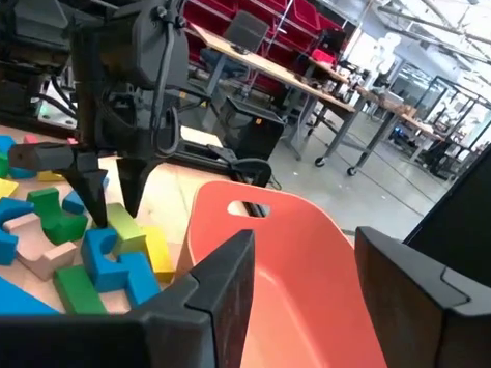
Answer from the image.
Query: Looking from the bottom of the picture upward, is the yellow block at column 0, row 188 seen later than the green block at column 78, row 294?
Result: yes
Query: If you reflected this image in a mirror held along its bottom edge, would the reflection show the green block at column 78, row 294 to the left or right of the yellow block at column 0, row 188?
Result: right
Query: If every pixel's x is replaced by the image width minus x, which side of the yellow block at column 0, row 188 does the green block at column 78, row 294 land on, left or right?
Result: left
